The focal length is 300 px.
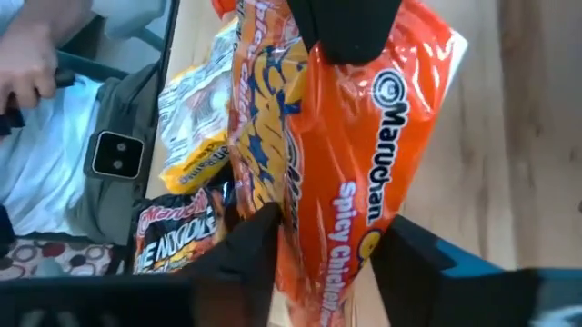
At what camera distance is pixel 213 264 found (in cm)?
6.2

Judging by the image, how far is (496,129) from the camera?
0.445ft

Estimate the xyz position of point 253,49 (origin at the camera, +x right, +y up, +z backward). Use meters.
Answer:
(-0.015, 0.042, -0.106)

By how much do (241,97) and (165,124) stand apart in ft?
0.50

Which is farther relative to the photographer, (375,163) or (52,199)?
(52,199)

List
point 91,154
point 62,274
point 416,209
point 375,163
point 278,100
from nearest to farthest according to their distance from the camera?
point 375,163, point 278,100, point 416,209, point 91,154, point 62,274

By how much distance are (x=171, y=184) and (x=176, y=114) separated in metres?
0.06

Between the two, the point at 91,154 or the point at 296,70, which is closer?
the point at 296,70

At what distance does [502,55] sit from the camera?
0.14 metres

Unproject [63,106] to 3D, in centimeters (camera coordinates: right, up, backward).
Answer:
(-49.7, 12.5, -62.3)

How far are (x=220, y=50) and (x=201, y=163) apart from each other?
0.09 meters

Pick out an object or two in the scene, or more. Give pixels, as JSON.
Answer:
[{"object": "person", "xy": [32, 64]}]

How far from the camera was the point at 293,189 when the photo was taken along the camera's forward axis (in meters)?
0.07

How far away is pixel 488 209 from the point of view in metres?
0.13

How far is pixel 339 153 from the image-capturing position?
64mm

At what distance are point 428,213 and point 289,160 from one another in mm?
103

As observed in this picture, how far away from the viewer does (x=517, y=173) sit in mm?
128

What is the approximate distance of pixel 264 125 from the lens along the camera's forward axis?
102 mm
